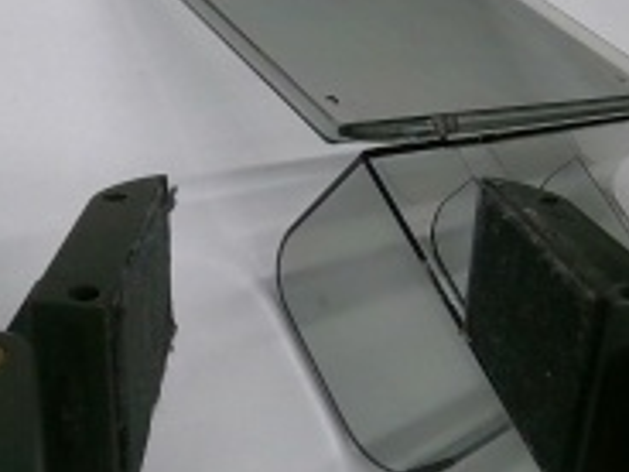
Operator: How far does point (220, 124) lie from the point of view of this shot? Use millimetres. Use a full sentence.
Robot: From where the picture was taken, point (220, 124) is about 199 millimetres away.
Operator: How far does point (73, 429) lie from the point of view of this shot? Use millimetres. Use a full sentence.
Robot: From where the picture was taken, point (73, 429) is about 78 millimetres away.
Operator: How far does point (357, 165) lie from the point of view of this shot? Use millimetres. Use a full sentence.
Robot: From where the picture was taken, point (357, 165) is about 150 millimetres away.
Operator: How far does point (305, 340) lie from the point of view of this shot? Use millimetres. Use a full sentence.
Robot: From where the picture was taken, point (305, 340) is about 173 millimetres away.
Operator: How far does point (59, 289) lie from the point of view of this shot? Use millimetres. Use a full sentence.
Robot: From where the picture was taken, point (59, 289) is about 77 millimetres away.
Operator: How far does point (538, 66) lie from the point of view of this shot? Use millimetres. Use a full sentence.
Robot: From where the picture was taken, point (538, 66) is about 244 millimetres away.
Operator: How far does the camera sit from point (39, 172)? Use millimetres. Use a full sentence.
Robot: The z-distance from the camera to point (39, 172) is 158 millimetres.
